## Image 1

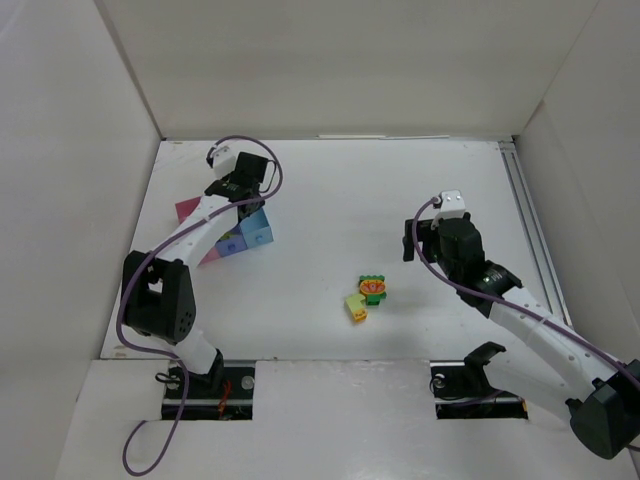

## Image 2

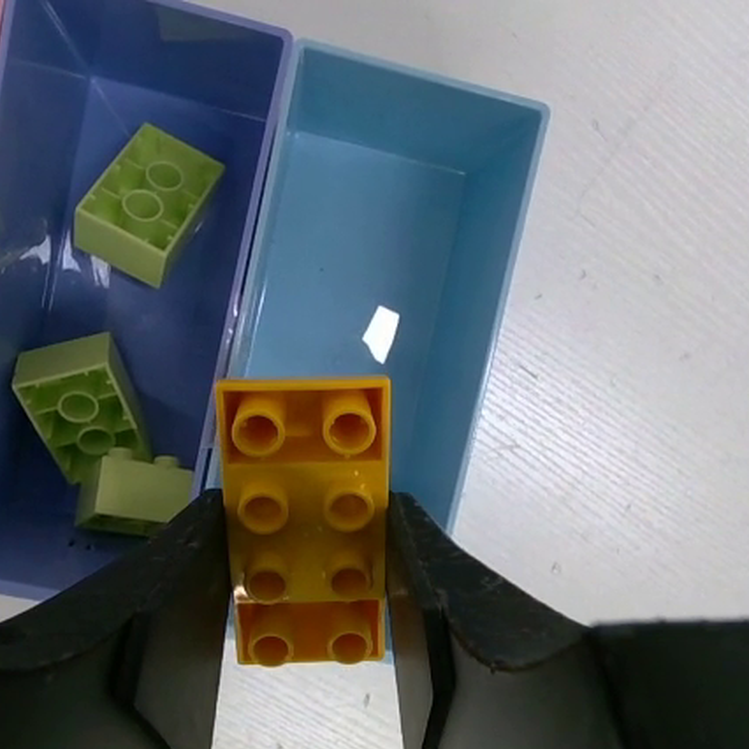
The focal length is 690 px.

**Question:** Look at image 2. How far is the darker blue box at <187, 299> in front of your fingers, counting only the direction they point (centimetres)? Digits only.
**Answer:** 11.6

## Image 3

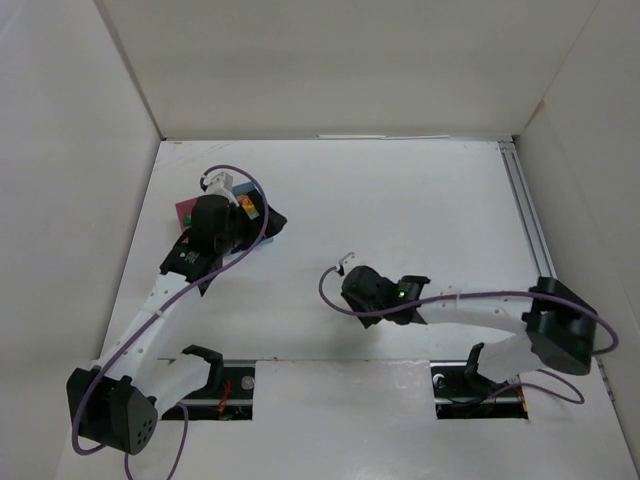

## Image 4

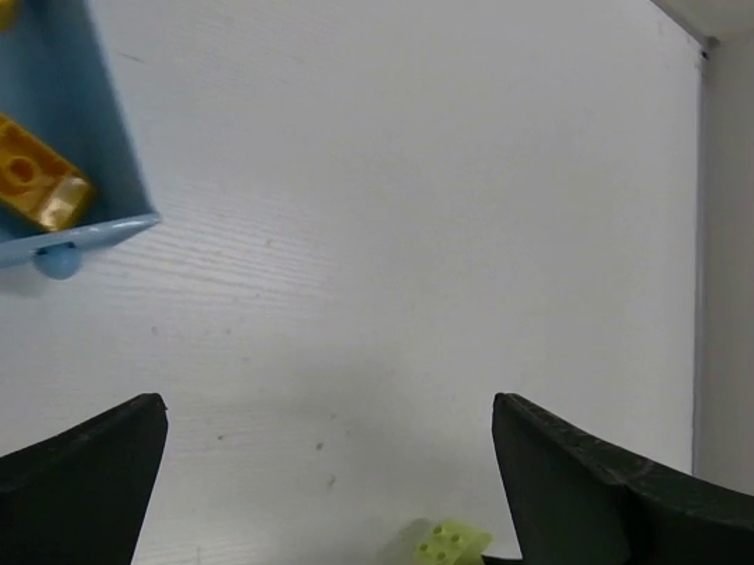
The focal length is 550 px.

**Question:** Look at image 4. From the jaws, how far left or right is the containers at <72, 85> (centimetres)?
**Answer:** left 12.3

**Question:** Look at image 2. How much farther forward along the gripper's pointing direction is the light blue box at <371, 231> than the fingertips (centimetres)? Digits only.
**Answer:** 13.9

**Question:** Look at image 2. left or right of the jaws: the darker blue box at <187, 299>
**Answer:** left

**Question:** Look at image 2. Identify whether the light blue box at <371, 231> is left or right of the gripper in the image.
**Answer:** right

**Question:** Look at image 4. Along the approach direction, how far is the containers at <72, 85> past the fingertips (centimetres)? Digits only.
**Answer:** 17.8

